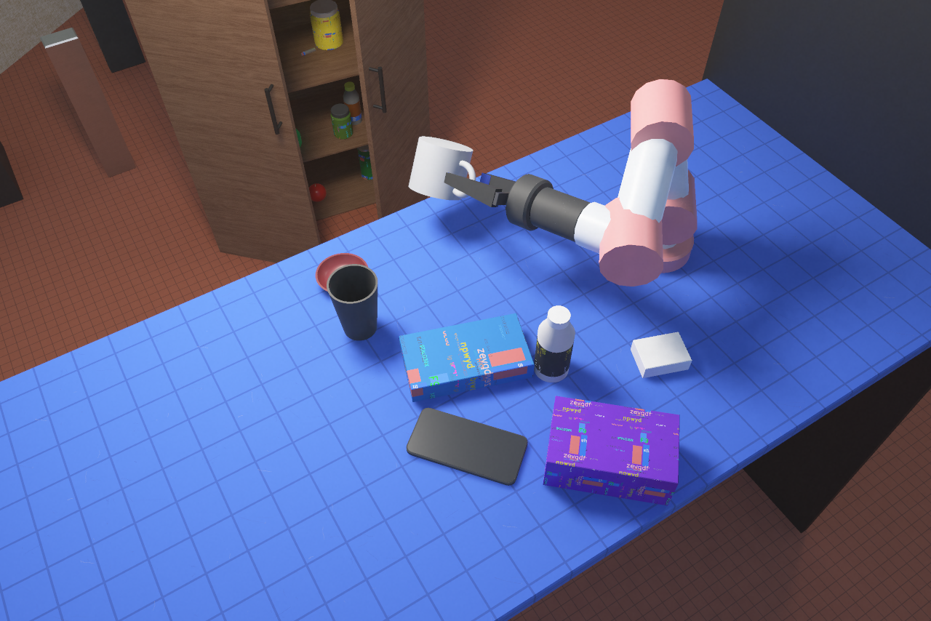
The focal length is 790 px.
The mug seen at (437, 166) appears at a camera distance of 46.8 inches.
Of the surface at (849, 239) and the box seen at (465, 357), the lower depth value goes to the box seen at (465, 357).
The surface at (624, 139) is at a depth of 56.7 inches.
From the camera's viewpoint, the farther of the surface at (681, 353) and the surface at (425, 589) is the surface at (681, 353).
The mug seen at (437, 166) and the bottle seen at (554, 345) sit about 13.4 inches from each other.
